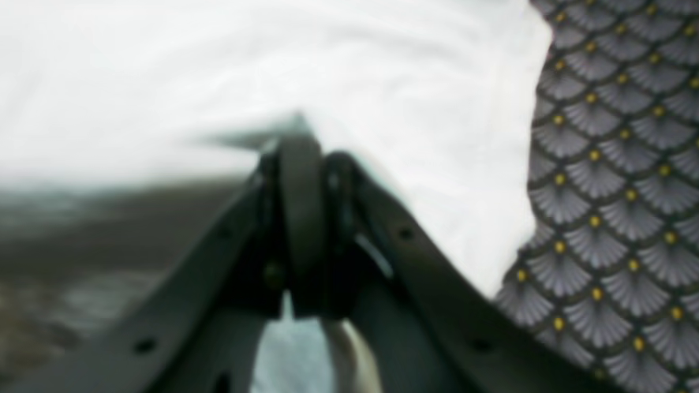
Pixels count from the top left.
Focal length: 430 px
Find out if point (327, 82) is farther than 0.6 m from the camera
no
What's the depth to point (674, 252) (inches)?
about 9.5 in
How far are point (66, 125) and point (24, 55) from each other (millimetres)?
about 59 mm
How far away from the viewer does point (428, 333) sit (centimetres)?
about 6.4 cm
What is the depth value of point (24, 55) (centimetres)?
about 24.2 cm
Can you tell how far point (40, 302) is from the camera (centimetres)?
about 17.9 cm
